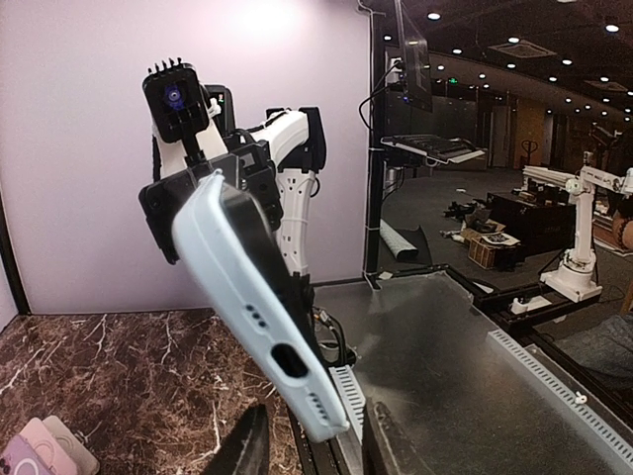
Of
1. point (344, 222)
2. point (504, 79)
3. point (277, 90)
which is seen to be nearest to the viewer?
point (277, 90)

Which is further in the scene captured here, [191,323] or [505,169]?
[505,169]

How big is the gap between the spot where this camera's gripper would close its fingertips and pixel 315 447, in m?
0.405

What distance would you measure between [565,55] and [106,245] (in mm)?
5717

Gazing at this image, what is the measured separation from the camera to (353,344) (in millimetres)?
656

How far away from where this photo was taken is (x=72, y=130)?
25.40 inches

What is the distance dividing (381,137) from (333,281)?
0.400 meters

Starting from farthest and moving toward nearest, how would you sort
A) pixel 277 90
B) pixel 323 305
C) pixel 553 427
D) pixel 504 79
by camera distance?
pixel 504 79
pixel 323 305
pixel 277 90
pixel 553 427

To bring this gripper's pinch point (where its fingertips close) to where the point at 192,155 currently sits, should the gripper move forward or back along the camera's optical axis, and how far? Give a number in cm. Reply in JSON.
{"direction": "forward", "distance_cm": 14.3}

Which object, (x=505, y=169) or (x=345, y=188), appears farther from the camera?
(x=505, y=169)

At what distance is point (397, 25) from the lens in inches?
22.57

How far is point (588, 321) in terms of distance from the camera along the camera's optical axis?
712 millimetres

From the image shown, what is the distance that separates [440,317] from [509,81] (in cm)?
503.7

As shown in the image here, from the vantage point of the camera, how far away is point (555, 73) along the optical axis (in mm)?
3938

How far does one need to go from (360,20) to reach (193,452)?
926mm

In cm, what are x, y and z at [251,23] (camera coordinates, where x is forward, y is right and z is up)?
(65.5, -12.8, 48.7)

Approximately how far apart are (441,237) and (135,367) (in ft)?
11.401

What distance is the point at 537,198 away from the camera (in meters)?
3.204

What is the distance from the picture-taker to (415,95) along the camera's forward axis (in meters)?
0.631

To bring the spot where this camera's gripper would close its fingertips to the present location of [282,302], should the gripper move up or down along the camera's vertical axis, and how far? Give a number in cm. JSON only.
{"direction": "up", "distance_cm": 4.1}

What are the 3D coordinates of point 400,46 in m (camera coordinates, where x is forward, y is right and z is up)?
(0.569, 0.177, 0.373)

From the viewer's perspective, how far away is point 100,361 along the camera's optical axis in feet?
1.845

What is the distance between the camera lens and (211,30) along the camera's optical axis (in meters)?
0.642

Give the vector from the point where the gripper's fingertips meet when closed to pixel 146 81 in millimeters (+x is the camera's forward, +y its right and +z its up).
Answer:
(88, -103, 152)

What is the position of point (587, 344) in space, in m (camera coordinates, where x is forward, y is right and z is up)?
(0.644, 0.726, -0.275)

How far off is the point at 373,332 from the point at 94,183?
2.401 feet
